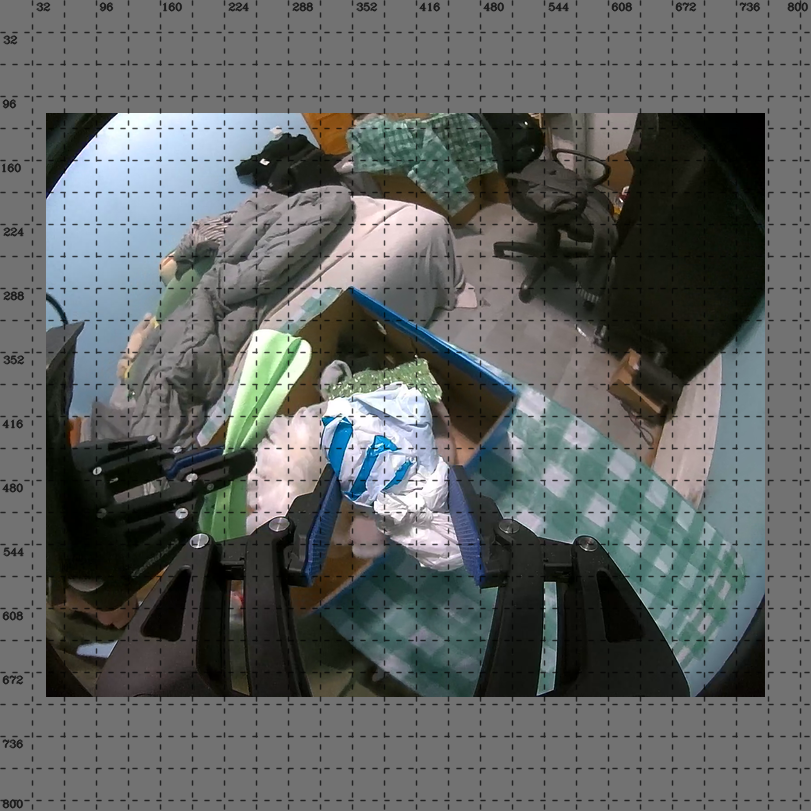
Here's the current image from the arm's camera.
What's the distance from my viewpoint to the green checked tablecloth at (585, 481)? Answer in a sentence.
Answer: The distance from the camera to the green checked tablecloth at (585, 481) is 239 millimetres.
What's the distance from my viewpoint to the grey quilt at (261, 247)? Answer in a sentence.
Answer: The image puts the grey quilt at (261, 247) at a depth of 799 millimetres.
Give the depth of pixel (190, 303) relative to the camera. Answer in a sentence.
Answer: The range from the camera to pixel (190, 303) is 733 millimetres.
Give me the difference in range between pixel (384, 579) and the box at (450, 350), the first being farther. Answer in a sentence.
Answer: Behind the box at (450, 350), at a greater camera distance, sits pixel (384, 579), by 39 millimetres.
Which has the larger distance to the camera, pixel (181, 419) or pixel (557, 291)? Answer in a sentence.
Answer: Between pixel (557, 291) and pixel (181, 419), the one that lies farther from the camera is pixel (557, 291).
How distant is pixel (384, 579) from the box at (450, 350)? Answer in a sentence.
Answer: A straight line from the box at (450, 350) to pixel (384, 579) would be 250 millimetres long.
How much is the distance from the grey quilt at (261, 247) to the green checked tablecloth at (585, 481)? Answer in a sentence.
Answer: The vector from the grey quilt at (261, 247) to the green checked tablecloth at (585, 481) has a length of 1099 millimetres.
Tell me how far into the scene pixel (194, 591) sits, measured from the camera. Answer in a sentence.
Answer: The distance from the camera to pixel (194, 591) comes out to 42 millimetres.
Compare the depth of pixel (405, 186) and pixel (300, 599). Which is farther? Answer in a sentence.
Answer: Of pixel (405, 186) and pixel (300, 599), the camera is farther from pixel (405, 186).
